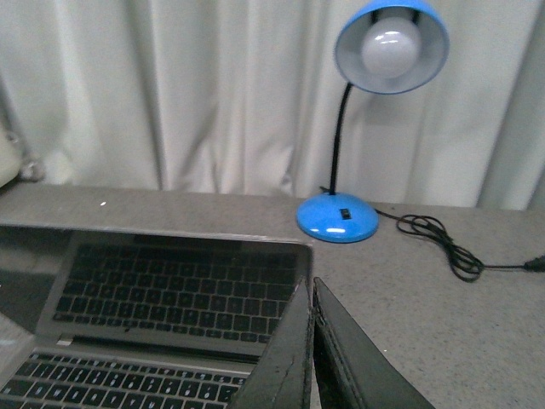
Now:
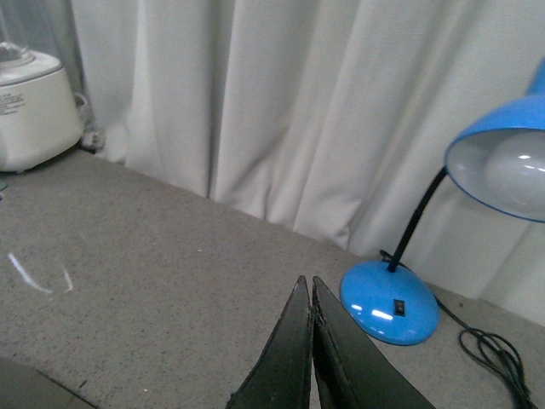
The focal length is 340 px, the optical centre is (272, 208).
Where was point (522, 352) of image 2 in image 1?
[443, 222]
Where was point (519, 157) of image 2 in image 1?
[376, 38]
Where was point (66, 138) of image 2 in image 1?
[5, 171]
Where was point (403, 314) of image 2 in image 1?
[349, 217]
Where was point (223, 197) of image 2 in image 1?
[175, 183]
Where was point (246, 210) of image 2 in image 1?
[199, 189]
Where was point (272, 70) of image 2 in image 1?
[192, 54]
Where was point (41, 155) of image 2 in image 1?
out of view
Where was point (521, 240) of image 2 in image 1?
[417, 142]
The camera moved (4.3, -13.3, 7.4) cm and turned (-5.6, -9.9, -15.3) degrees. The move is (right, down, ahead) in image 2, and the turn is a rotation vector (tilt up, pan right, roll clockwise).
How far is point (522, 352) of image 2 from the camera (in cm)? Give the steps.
Match in image 1: (443, 222)
Lens distortion: small
With the camera's turn undone = (443, 222) rotated by (5.6, 9.9, 15.3) degrees = (516, 246)
Parallax in y = 246 − 352 = -106 px
Pixels from centre = 246 − 208 = 38 px
Depth = (focal length × move down − pixels from centre × move ahead) ÷ parallax = (340 × (-13.3) − 38 × 7.4) ÷ (-106) = (-4522 − 281.2) ÷ (-106) = -4803.2 ÷ (-106) = 45.3 cm
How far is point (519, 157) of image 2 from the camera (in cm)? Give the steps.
Match in image 1: (376, 38)
Lens distortion: small
With the camera's turn undone = (376, 38) rotated by (5.6, 9.9, 15.3) degrees = (506, 25)
Parallax in y = 25 − 157 = -132 px
Pixels from centre = 25 − 208 = -183 px
Depth = (focal length × move down − pixels from centre × move ahead) ÷ parallax = (340 × (-13.3) − (-183) × 7.4) ÷ (-132) = (-4522 − (-1354.2)) ÷ (-132) = -3167.8 ÷ (-132) = 24.0 cm
